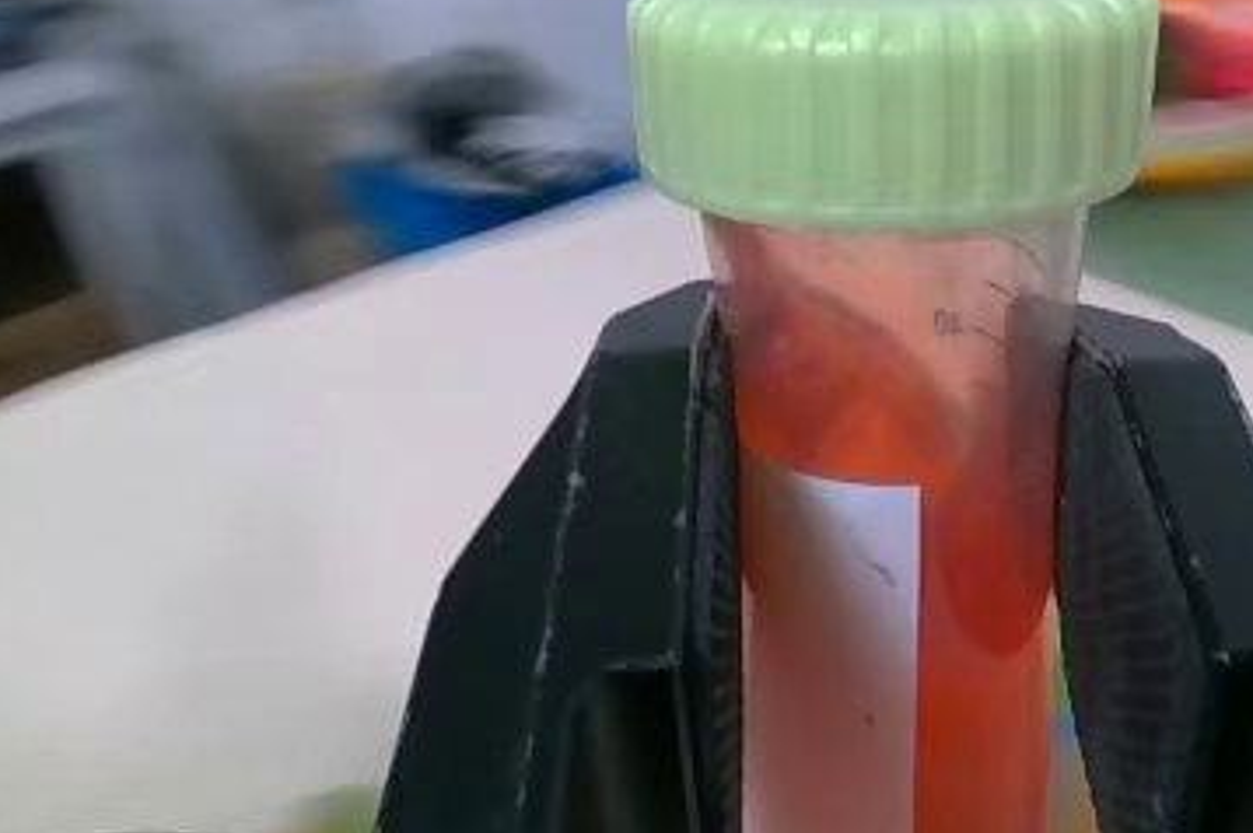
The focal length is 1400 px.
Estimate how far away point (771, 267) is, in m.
0.083
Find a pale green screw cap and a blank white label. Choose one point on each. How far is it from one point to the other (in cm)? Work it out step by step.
Pale green screw cap: at (873, 82), depth ≈ 7.4 cm
Blank white label: at (831, 547), depth ≈ 9.1 cm
Offset in the image plane ≈ 2.7 cm
Depth offset = 9.1 - 7.4 = 1.7 cm
Total distance = √(offset in the image plane² + depth offset²) = √(2.7² + 1.7²) = 3.2 cm
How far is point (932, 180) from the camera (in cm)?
7.5
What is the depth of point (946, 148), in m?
0.074
